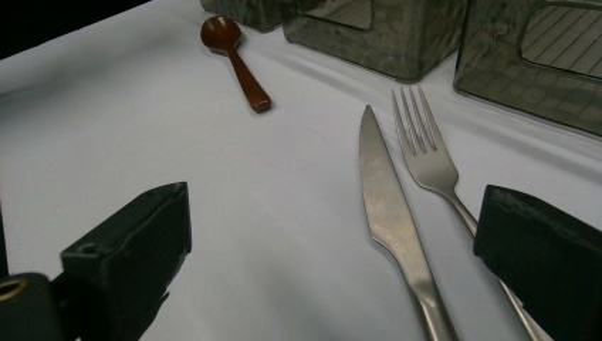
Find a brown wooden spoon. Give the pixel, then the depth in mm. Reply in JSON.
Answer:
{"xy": [234, 54], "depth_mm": 284}

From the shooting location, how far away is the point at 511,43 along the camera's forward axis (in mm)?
170

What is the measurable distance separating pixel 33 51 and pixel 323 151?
477 millimetres

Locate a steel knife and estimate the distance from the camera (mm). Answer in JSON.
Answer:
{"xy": [386, 206], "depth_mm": 155}

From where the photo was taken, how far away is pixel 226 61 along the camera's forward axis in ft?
0.964

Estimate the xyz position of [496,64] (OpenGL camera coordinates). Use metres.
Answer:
(0.117, 0.063, -0.183)

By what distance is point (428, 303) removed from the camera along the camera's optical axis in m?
0.122

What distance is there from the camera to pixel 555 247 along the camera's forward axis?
0.062 m

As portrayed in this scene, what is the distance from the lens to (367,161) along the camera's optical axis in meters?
0.176

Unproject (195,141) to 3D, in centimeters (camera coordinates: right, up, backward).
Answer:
(-7.5, 2.1, -21.9)

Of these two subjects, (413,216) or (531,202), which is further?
(413,216)

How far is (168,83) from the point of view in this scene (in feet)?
0.960

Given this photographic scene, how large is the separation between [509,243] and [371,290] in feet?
0.228

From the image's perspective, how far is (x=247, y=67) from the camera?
0.912 ft

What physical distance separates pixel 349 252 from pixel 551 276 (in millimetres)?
86

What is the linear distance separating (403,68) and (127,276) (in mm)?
214

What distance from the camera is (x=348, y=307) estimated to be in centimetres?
12.6

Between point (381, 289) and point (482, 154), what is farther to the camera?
point (482, 154)
